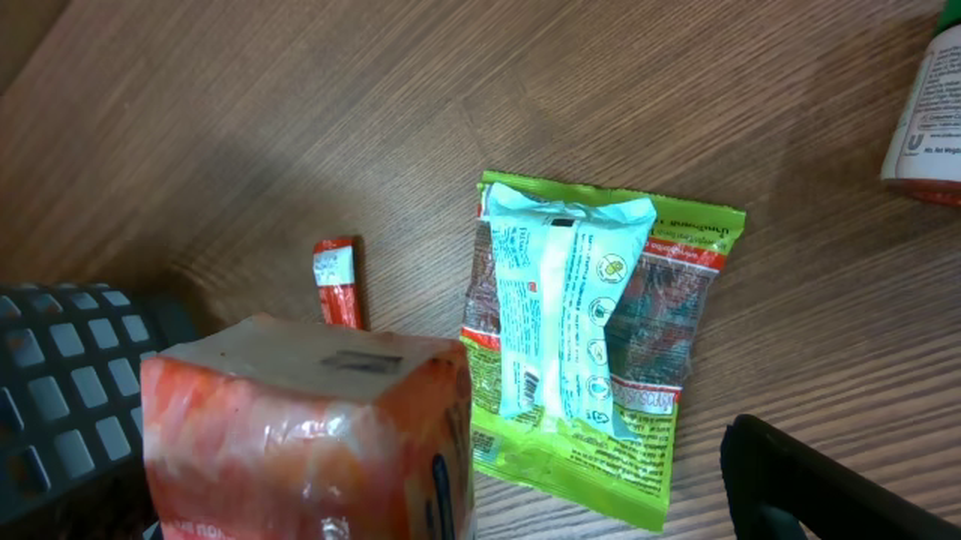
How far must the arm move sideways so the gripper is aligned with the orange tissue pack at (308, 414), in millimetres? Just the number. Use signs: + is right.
-22

